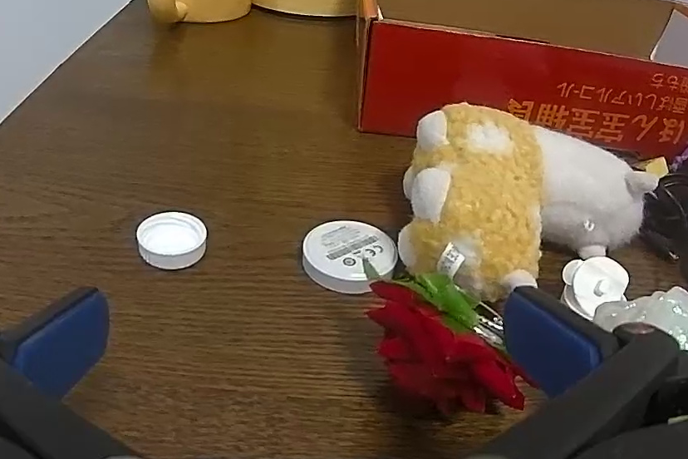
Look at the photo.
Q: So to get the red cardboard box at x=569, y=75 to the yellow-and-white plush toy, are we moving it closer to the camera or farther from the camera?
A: Closer
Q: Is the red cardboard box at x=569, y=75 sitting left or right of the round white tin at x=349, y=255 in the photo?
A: Right
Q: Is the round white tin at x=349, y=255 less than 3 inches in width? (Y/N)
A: Y
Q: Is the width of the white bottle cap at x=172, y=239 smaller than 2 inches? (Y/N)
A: Y
